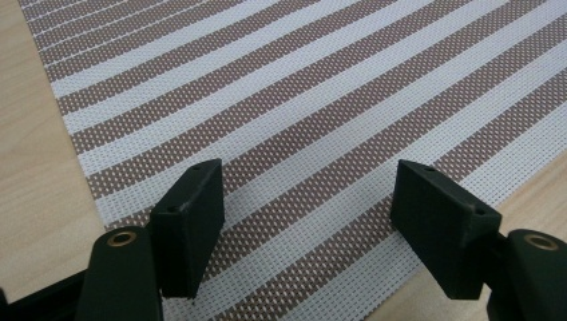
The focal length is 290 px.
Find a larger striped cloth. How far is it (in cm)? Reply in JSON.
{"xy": [308, 90], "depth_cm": 13.4}
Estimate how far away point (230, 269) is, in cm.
9.8
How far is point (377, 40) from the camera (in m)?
0.147
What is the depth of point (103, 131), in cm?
12.4
